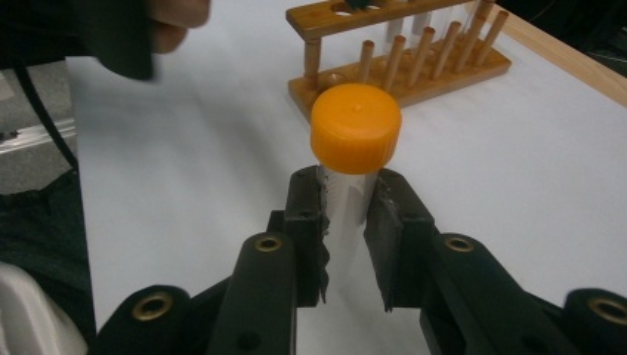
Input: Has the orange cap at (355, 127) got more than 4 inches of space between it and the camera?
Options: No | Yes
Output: No
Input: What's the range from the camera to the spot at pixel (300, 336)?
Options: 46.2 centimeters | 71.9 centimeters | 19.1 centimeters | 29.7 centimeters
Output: 19.1 centimeters
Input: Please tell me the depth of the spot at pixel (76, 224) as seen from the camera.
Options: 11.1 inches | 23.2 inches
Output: 11.1 inches
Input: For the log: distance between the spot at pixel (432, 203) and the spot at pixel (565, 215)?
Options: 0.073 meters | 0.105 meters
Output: 0.105 meters
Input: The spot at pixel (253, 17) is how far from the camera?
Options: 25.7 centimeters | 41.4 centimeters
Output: 41.4 centimeters
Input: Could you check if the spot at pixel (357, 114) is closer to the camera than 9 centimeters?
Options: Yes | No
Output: Yes
